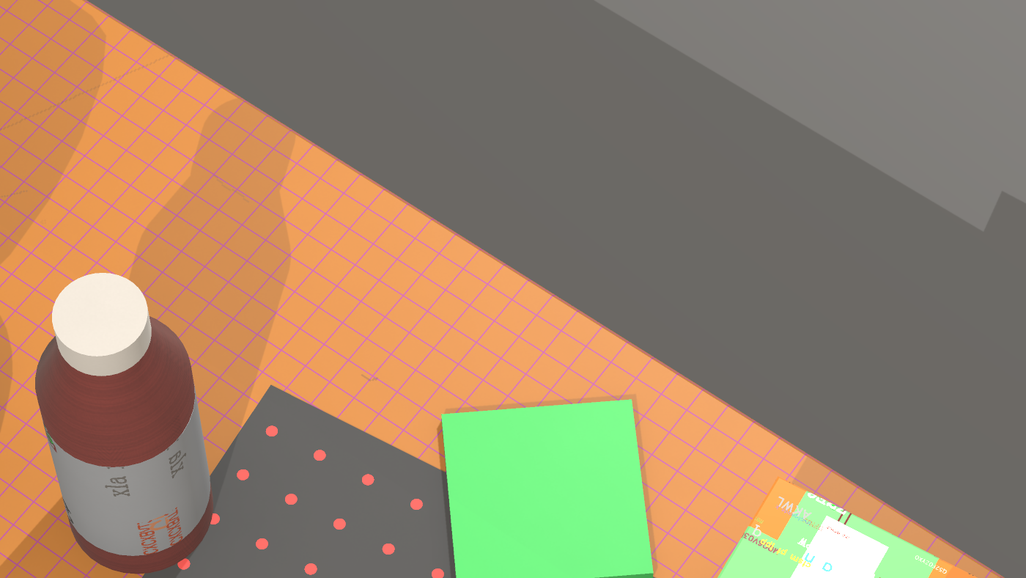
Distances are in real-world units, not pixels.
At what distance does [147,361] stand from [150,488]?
0.059 m

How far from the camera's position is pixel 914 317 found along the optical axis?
1575 millimetres

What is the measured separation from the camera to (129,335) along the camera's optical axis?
99.5 centimetres

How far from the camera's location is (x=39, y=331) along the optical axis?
115.4 centimetres

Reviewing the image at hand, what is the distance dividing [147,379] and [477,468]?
154 millimetres

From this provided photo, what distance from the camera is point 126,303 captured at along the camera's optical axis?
3.282ft

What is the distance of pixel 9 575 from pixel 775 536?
0.271 m

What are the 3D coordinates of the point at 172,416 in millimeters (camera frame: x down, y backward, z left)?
(41, -1027, 110)

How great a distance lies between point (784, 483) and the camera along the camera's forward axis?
1043mm

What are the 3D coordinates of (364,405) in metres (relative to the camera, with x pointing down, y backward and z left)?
(0.042, -1.140, 0.053)

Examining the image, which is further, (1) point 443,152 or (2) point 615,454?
(1) point 443,152

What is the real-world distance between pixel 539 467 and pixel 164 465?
14.6 centimetres

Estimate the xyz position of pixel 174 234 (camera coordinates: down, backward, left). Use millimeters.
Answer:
(-20, -1175, 125)

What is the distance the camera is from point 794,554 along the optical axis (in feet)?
3.382

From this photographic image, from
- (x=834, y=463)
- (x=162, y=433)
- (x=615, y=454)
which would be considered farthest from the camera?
(x=834, y=463)

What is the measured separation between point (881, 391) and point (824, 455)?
10.4cm

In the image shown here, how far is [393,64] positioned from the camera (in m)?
1.720

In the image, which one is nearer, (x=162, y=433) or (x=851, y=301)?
(x=162, y=433)

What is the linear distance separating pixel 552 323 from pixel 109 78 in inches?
7.80

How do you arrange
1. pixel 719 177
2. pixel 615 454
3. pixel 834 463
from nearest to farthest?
pixel 615 454, pixel 719 177, pixel 834 463

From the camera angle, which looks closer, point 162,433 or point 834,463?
point 162,433

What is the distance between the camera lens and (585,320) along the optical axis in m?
1.159

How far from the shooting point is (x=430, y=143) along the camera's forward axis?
5.783 feet
